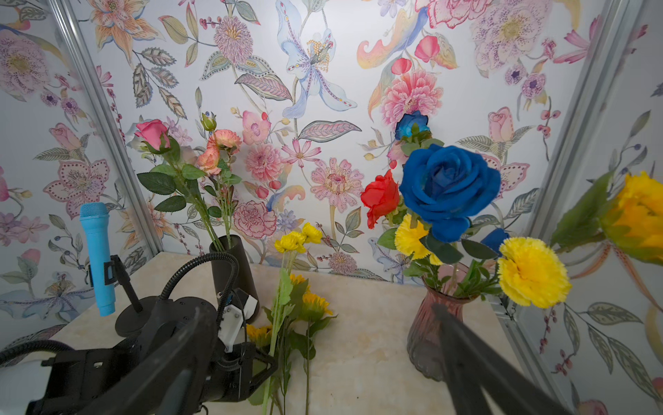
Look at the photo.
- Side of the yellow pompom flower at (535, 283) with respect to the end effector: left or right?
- Right
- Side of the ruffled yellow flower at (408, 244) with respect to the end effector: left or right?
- Right
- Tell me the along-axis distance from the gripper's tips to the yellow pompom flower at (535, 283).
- Roughly 0.120 m
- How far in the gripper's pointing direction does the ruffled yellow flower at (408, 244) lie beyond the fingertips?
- Roughly 0.192 m
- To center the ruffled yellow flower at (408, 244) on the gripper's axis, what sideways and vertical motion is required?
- Right: 0.112 m and down: 0.102 m
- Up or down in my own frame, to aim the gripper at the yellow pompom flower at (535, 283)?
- Down
